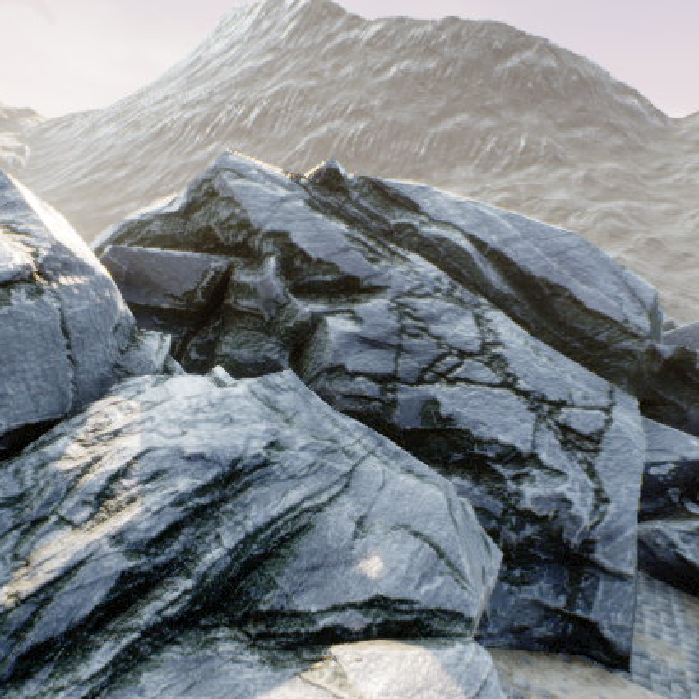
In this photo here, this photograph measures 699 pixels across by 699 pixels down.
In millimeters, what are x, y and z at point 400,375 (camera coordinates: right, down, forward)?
(846, 487, 9460)

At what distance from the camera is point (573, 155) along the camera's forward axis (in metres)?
77.9

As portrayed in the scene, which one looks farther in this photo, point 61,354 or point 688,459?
point 688,459

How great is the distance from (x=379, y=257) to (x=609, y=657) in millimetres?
8284

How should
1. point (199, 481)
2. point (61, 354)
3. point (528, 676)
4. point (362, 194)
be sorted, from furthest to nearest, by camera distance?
point (362, 194) > point (528, 676) > point (61, 354) > point (199, 481)

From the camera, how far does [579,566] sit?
27.7ft

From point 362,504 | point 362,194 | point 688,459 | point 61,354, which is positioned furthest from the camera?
point 362,194

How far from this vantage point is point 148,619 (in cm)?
416

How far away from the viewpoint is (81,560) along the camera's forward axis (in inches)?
172

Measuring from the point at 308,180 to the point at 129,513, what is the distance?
36.1 ft

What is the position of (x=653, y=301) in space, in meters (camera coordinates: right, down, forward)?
(7.60, -1.15, 14.59)

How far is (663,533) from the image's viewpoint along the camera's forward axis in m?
11.1

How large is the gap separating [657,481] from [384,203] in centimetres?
887

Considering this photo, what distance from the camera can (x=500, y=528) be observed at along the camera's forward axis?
8.30m

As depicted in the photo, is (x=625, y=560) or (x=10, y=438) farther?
(x=625, y=560)

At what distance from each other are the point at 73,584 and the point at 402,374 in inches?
254

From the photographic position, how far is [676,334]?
64.8 ft

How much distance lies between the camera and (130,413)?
251 inches

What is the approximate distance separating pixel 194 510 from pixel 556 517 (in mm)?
5760

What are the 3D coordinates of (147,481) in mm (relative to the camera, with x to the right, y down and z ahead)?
(-2147, 1395, 5266)

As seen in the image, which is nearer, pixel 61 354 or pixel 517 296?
pixel 61 354

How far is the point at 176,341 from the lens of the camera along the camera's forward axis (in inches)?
463

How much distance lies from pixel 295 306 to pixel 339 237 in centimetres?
226
